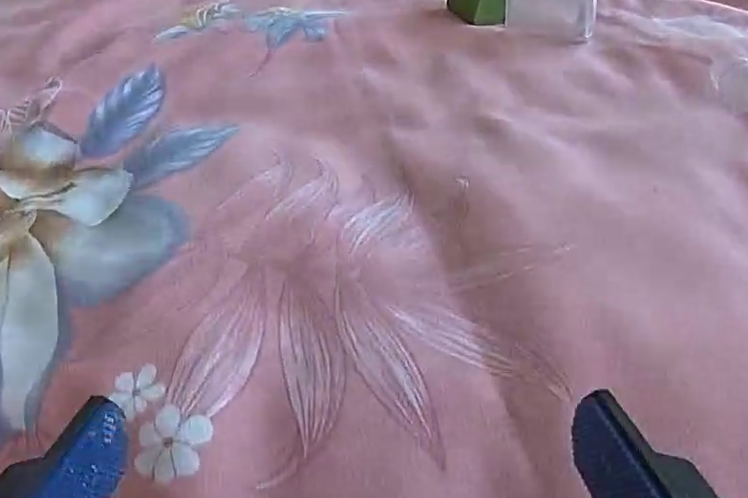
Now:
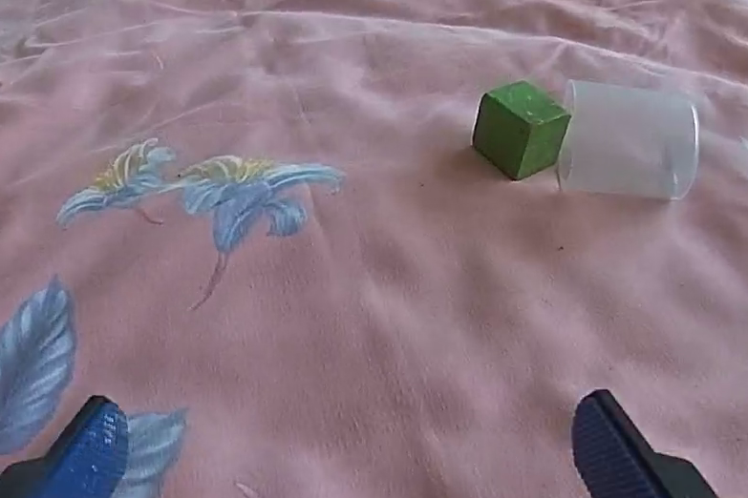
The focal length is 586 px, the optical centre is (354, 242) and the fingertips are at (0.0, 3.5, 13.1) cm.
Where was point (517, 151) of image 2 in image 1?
[473, 4]
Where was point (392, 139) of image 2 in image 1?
[392, 1]
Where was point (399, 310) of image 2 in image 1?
[384, 78]
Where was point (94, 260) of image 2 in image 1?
[181, 54]
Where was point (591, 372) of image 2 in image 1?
[509, 109]
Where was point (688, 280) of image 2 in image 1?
[588, 77]
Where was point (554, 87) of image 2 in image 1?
out of view
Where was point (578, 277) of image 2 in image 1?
[508, 69]
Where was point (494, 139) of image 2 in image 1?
out of view
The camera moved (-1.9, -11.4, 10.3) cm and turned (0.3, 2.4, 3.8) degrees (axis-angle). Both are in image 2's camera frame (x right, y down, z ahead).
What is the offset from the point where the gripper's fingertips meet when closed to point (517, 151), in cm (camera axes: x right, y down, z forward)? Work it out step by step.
Match in image 1: (473, 4)
Lens distortion: too large to triangulate
Depth by eye ≈ 24.2 cm
Right of the camera ≈ 7.0 cm
Down from the camera ≈ -3.9 cm
Offset = (right, down, depth) − fingertips = (7.0, -3.9, 24.2) − (0.0, 3.5, 13.1) = (7.0, -7.4, 11.1) cm
Between the fingers? no
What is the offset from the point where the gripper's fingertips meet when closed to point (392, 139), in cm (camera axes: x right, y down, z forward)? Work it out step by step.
Match in image 1: (392, 1)
Lens distortion: too large to triangulate
Depth by eye ≈ 27.0 cm
Right of the camera = (x − centre x) × depth / focal length = (392 − 354) × 27.0 / 586 = 1.8 cm
Down from the camera = (y − centre y) × depth / focal length = (139 − 242) × 27.0 / 586 = -4.7 cm
Offset = (right, down, depth) − fingertips = (1.8, -4.7, 27.0) − (0.0, 3.5, 13.1) = (1.8, -8.2, 13.9) cm
Between the fingers? no
